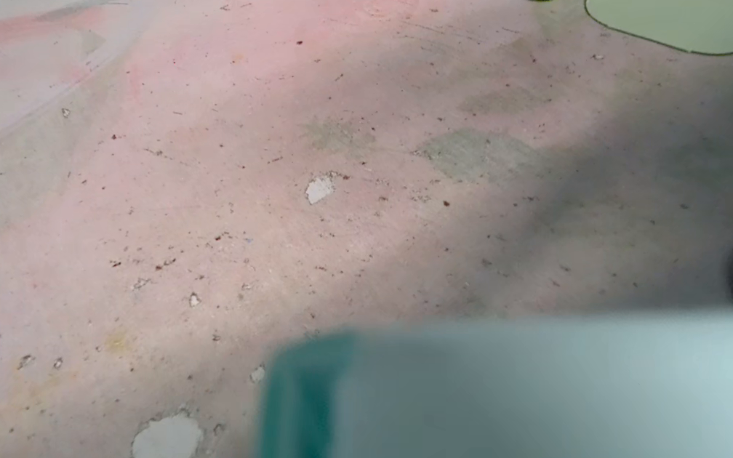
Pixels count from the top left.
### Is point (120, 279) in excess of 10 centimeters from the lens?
yes

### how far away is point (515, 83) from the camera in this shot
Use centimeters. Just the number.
22.8

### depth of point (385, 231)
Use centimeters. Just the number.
17.5

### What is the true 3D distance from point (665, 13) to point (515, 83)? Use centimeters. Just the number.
9.6

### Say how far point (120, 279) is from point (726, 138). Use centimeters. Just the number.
23.2

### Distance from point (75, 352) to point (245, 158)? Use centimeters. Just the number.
9.4

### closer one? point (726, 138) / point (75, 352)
point (75, 352)

